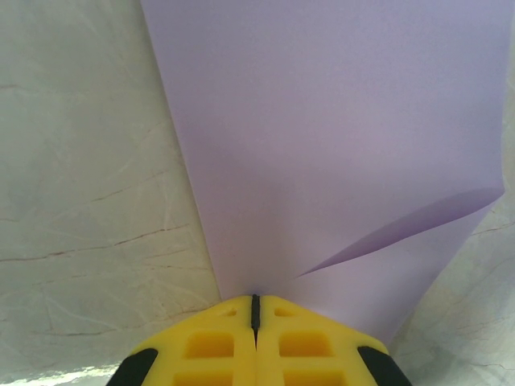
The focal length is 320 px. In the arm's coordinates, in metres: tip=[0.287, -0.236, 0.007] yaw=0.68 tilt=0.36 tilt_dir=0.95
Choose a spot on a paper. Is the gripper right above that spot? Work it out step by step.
Paper: at (339, 122)
Where the gripper would land: (255, 313)
Error right in the image ≈ 0.021 m
Error up in the image ≈ 0.054 m
Image right, in the arm's axes = (cos(yaw), sin(yaw)) = (cos(0.68), sin(0.68)) = (0.778, 0.629)
Image up, in the arm's axes = (-sin(yaw), cos(yaw)) = (-0.629, 0.778)
Move = error right × image right + error up × image up = 0.021 × (0.778, 0.629) + 0.054 × (-0.629, 0.778) = (-0.018, 0.055) m
Target = tip + move = (0.287, -0.236) + (-0.018, 0.055) = (0.269, -0.181) m
Distance to move = √((-0.018)² + 0.055²) = 0.058 m
Lined up (within 0.02 m)? 0.058 ≥ 0.02, so no
